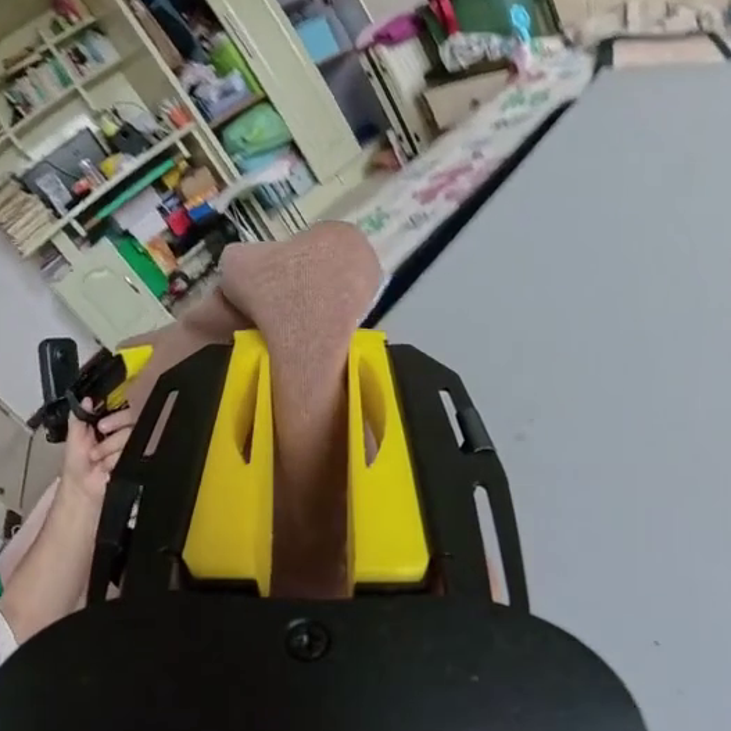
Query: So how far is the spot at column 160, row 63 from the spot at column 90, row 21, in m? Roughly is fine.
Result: 0.87 m.
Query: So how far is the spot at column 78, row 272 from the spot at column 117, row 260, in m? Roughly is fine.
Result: 0.26 m.
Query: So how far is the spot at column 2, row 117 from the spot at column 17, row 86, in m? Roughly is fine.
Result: 0.24 m.
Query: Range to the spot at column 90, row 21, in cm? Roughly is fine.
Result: 167 cm.
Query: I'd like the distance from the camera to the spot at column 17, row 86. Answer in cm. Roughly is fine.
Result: 157 cm.
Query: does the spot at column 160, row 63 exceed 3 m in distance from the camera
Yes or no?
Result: No.
